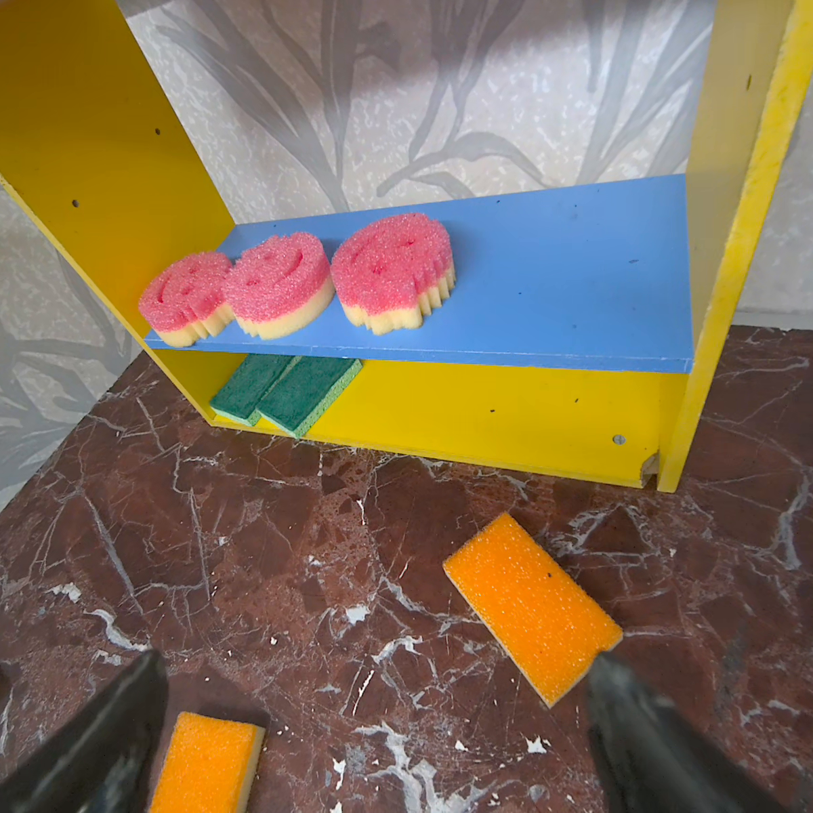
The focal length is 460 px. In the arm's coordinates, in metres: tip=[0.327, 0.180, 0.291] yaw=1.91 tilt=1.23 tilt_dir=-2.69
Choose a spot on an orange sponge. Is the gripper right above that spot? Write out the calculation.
Orange sponge: pixel (531, 604)
Going straight down, the gripper lands at: (504, 797)
Offset right in the picture: about 0.043 m
Offset up in the picture: about 0.101 m
Picture right, in the arm's axes = (cos(yaw), sin(yaw)) = (cos(1.91), sin(1.91)) = (-0.333, 0.943)
Picture up, in the arm's axes = (-sin(yaw), cos(yaw)) = (-0.943, -0.333)
Move = offset right * picture right + offset up * picture up = 0.043 * (-0.333, 0.943) + 0.101 * (-0.943, -0.333) = (-0.110, 0.007) m
Goal = tip + move = (0.327, 0.180) + (-0.110, 0.007) = (0.217, 0.187) m
Distance to move = sqrt((-0.110)^2 + 0.007^2) = 0.110 m
Lined up (within 0.02 m)? 0.110 >= 0.02, so no
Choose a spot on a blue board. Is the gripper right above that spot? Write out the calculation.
Blue board: pixel (568, 282)
Going straight down, the gripper lands at: (504, 797)
Offset right in the picture: about 0.119 m
Offset up in the picture: about 0.268 m
Picture right, in the arm's axes = (cos(yaw), sin(yaw)) = (cos(1.91), sin(1.91)) = (-0.333, 0.943)
Picture up, in the arm's axes = (-sin(yaw), cos(yaw)) = (-0.943, -0.333)
Move = offset right * picture right + offset up * picture up = 0.119 * (-0.333, 0.943) + 0.268 * (-0.943, -0.333) = (-0.292, 0.023) m
Goal = tip + move = (0.327, 0.180) + (-0.292, 0.023) = (0.035, 0.203) m
Distance to move = sqrt((-0.292)^2 + 0.023^2) = 0.293 m
Lined up (within 0.02 m)? 0.293 >= 0.02, so no
